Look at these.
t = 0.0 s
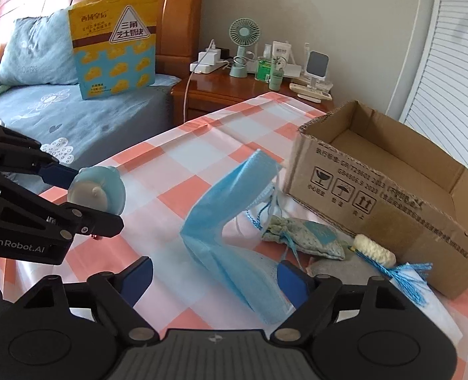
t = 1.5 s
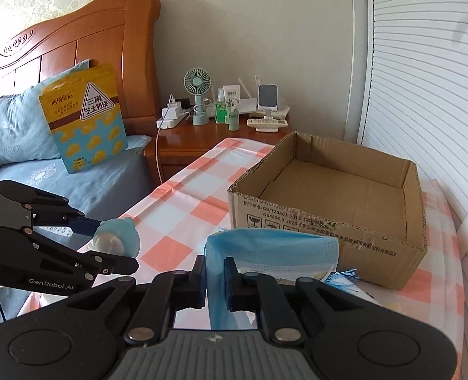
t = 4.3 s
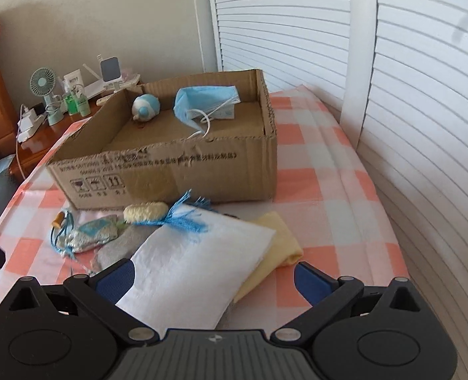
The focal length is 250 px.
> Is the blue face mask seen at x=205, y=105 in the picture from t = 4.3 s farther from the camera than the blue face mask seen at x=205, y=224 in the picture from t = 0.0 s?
yes
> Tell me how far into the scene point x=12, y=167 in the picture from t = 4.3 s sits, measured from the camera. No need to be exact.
52 centimeters
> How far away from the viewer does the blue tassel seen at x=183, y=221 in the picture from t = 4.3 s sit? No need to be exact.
21 centimeters
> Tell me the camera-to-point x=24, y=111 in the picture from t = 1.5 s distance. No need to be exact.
73 centimeters
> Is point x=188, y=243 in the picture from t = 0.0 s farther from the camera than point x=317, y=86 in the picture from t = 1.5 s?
no
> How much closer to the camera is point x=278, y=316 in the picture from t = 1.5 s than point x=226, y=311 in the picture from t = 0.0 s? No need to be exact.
10 centimeters
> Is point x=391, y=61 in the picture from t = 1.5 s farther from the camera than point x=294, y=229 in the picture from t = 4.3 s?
yes
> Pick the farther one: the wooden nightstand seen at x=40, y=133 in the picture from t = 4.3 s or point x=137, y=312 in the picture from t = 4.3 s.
the wooden nightstand seen at x=40, y=133 in the picture from t = 4.3 s
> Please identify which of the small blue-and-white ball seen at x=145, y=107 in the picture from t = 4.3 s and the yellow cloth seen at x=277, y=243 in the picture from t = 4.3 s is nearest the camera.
the yellow cloth
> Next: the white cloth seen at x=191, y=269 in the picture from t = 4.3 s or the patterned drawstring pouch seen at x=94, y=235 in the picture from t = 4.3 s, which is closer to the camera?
the white cloth
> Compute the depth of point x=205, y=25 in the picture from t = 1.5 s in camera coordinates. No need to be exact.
85 centimeters
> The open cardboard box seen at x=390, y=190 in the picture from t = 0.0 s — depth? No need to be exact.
19 centimeters
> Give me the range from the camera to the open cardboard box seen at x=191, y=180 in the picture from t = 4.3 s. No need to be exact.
23 centimeters
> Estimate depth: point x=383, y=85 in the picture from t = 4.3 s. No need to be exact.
28 centimeters
